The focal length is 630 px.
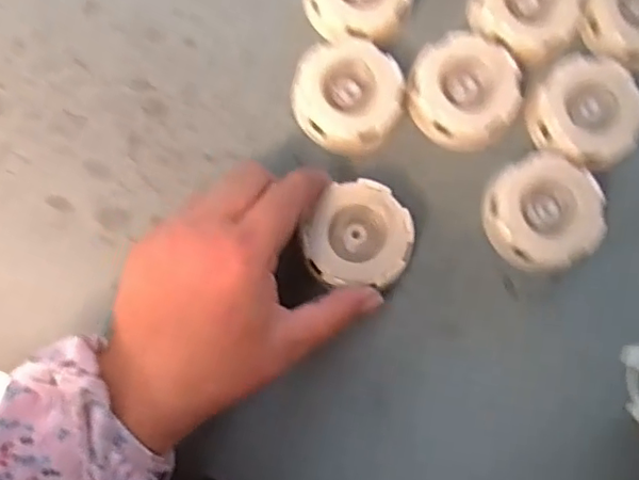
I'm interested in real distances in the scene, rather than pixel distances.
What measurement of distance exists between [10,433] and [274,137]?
0.676 ft

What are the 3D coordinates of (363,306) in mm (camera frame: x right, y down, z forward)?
(23, 35, 329)

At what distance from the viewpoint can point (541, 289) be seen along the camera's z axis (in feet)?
1.166

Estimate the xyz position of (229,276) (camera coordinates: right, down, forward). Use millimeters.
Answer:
(-40, 16, 280)

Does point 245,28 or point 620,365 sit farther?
point 245,28

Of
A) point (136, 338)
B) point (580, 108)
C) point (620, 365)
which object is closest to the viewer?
point (136, 338)

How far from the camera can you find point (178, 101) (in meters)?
0.377

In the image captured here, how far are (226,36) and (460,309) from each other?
214 millimetres

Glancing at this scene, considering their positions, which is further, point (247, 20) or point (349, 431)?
point (247, 20)

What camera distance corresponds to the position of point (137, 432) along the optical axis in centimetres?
27.8

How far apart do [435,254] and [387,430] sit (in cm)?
10.1

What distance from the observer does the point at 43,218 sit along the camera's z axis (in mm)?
359

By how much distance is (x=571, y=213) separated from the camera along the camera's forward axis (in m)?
0.346

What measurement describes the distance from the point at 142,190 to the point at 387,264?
0.146m

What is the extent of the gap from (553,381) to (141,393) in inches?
8.40

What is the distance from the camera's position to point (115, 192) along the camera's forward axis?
35.9 centimetres

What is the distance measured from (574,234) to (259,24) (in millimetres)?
221

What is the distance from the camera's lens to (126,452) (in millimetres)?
273

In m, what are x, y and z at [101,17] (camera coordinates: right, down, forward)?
(-0.132, -0.135, 0.381)

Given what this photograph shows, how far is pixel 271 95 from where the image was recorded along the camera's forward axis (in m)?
0.377

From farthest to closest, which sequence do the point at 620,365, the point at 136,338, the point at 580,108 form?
1. the point at 580,108
2. the point at 620,365
3. the point at 136,338

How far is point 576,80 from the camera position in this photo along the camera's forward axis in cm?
36.0

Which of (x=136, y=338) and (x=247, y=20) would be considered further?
(x=247, y=20)
